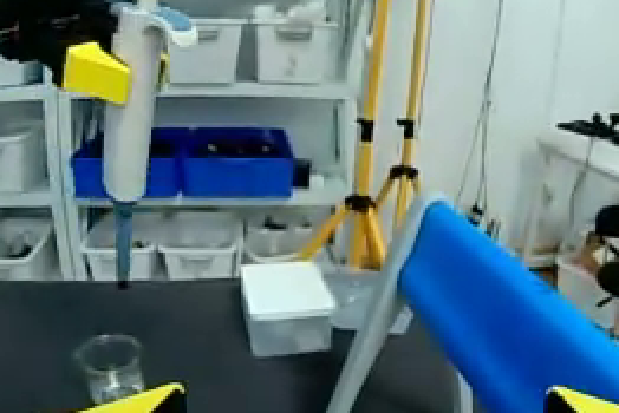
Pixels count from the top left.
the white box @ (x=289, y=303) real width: 10.8 centimetres
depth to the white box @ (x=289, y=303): 59.0 centimetres
